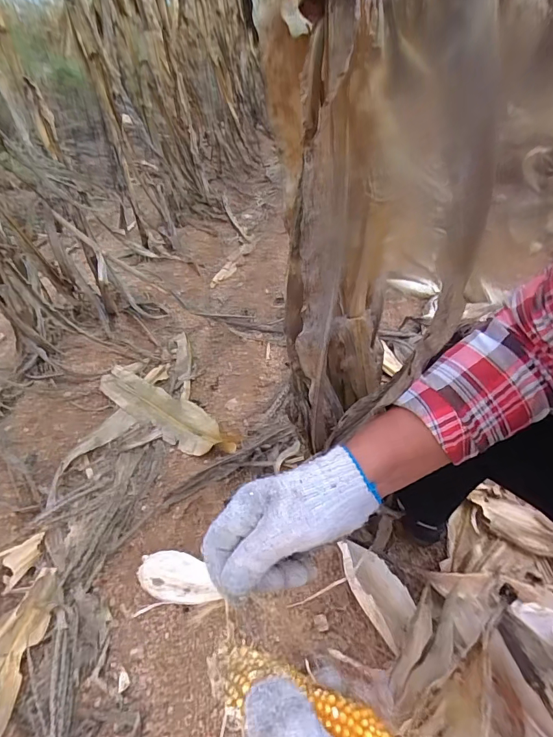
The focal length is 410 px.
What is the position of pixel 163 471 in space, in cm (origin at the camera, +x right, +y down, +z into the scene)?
(-24.9, 22.8, 91.1)

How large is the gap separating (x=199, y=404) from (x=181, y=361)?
0.224 metres

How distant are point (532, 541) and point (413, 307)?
777 millimetres

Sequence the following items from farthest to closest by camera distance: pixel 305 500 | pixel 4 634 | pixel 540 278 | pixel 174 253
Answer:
pixel 174 253 → pixel 4 634 → pixel 540 278 → pixel 305 500

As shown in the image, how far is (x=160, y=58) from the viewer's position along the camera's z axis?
6.291 ft

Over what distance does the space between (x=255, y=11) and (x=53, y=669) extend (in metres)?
0.856

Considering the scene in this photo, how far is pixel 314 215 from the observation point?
289 millimetres

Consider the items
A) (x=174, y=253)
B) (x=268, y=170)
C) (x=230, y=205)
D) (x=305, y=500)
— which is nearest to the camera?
(x=305, y=500)

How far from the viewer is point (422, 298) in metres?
1.317

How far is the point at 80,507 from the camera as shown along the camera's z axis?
86.7 cm

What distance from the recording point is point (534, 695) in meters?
0.480

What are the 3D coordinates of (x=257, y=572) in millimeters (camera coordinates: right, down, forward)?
(-14, 146, 295)

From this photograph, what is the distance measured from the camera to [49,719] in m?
0.581

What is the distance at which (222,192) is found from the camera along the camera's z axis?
7.226 ft

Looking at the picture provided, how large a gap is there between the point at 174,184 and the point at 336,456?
5.460 ft

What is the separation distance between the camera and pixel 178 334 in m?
1.335

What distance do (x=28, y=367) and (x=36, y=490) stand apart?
0.373 m

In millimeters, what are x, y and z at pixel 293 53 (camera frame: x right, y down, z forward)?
(12, -228, 297)

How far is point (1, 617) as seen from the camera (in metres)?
0.717

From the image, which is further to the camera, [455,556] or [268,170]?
[268,170]

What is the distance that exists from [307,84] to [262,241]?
1527mm

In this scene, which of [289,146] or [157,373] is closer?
[289,146]

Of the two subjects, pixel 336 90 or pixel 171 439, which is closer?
pixel 336 90
